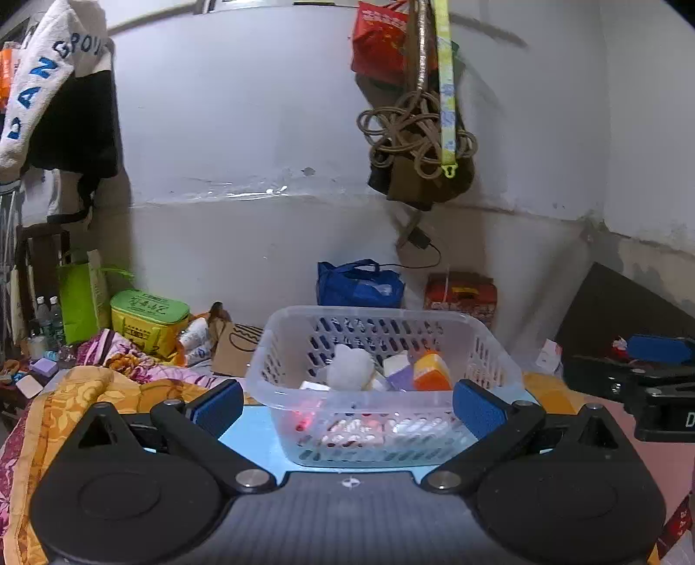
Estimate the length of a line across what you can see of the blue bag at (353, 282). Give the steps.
Actual size ≈ 26.7 cm
Edges: (317, 281), (404, 284)
Size in the image = √((404 - 317)² + (284 - 281)²) = 87 px
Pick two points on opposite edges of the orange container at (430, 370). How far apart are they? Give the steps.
Actual size ≈ 4.5 cm
Edges: (413, 371), (448, 370)
Size in the image = √((448 - 413)² + (371 - 370)²) = 35 px
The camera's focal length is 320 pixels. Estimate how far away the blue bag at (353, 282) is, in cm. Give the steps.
Distance from the camera = focal length · actual size / size in the image = 320 · 26.7 / 87 = 98.2 cm
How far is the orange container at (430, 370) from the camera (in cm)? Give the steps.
Distance from the camera = focal length · actual size / size in the image = 320 · 4.5 / 35 = 41.1 cm
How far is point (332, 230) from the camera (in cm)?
98.4
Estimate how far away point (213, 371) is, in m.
0.964
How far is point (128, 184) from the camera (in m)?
0.848
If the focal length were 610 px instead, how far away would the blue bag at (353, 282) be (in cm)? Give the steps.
Distance from the camera = focal length · actual size / size in the image = 610 · 26.7 / 87 = 187.2 cm
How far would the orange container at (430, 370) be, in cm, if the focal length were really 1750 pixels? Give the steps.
Distance from the camera = focal length · actual size / size in the image = 1750 · 4.5 / 35 = 225.0 cm
